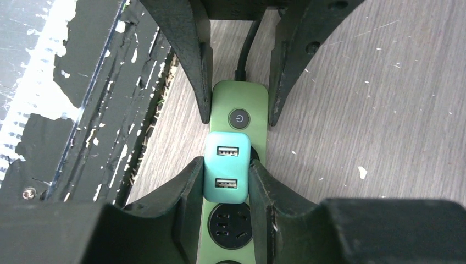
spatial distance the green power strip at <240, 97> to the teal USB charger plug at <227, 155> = 2.7 inches
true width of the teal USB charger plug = 1.0 inches
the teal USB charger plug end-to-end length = 1.6 inches
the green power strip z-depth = 7.4 inches
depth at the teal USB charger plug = 5.3 inches
